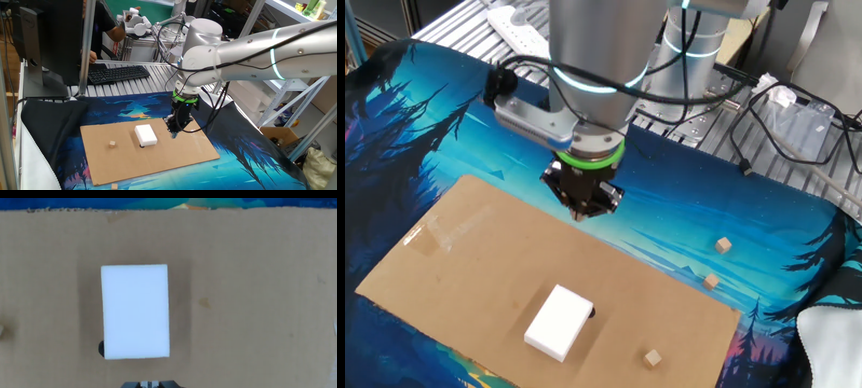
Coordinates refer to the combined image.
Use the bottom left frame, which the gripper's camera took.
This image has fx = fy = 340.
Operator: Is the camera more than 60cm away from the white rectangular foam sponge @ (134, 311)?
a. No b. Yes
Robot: a
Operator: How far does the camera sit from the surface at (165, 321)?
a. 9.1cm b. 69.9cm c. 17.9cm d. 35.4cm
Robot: d
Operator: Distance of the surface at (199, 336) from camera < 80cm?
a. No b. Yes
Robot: b
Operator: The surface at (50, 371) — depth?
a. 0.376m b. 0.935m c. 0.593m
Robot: a
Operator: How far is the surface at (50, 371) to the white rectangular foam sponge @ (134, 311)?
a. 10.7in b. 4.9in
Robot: b
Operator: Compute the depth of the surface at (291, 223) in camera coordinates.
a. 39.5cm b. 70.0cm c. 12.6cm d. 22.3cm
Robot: a
